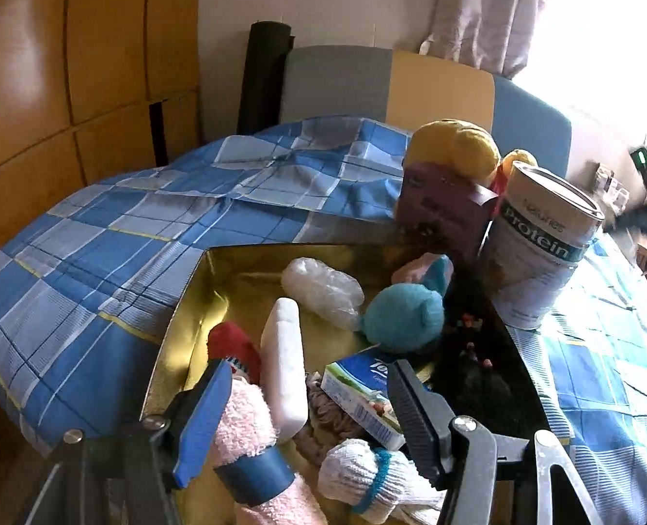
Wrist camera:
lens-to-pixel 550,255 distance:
237 millimetres
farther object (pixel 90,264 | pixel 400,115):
pixel 400,115
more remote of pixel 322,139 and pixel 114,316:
pixel 322,139
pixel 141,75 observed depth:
775 millimetres
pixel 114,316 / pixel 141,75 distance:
1004 millimetres
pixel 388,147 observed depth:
678 millimetres
